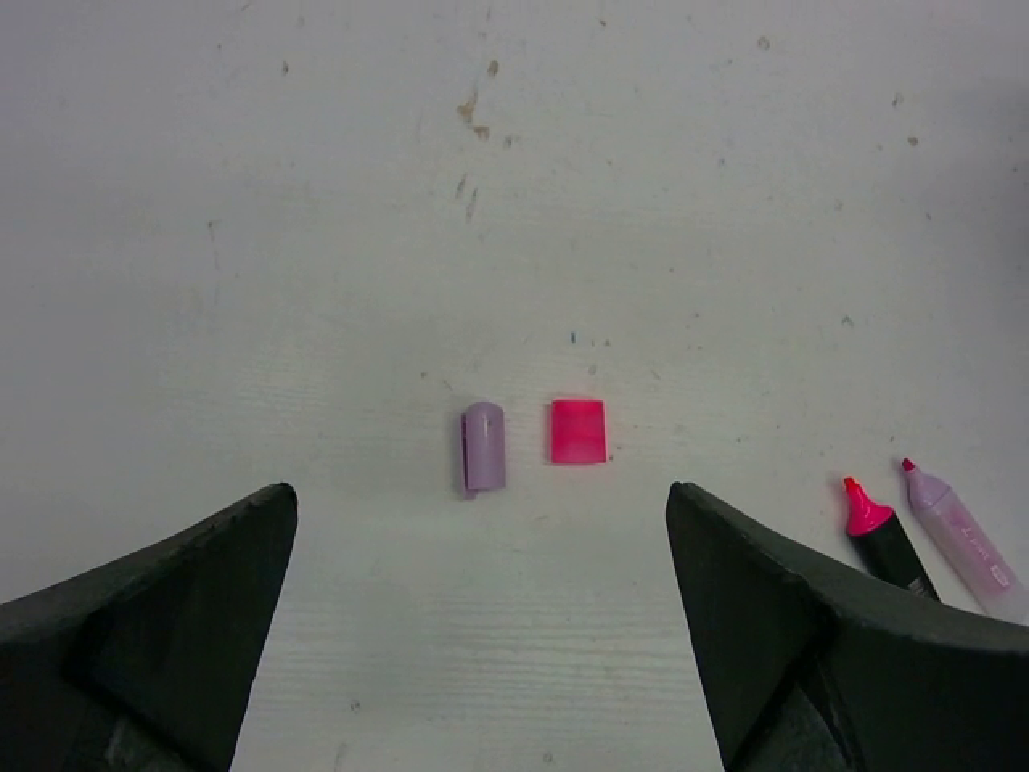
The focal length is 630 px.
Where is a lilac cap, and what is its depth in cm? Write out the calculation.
Location: (484, 457)
Edges: (481, 402), (484, 489)
Apparent size = √((484 − 481)² + (489 − 402)²) = 87 px
Real size ≈ 4.0 cm
Depth = focal length × real size ÷ apparent size = 630 × 4.0 ÷ 87 = 29.0 cm
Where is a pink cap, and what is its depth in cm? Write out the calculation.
Location: (576, 438)
Edges: (579, 399), (579, 464)
Apparent size = 464 − 399 = 65 px
Real size ≈ 3.1 cm
Depth = focal length × real size ÷ apparent size = 630 × 3.1 ÷ 65 = 30.0 cm
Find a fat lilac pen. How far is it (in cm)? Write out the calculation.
Location: (938, 507)
Edges: (942, 554), (979, 527)
Apparent size = √((979 − 942)² + (554 − 527)²) = 46 px
Real size ≈ 2.4 cm
Depth = focal length × real size ÷ apparent size = 630 × 2.4 ÷ 46 = 32.9 cm
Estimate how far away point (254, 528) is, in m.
0.121
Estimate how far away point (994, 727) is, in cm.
5.5
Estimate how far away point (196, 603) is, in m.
0.098
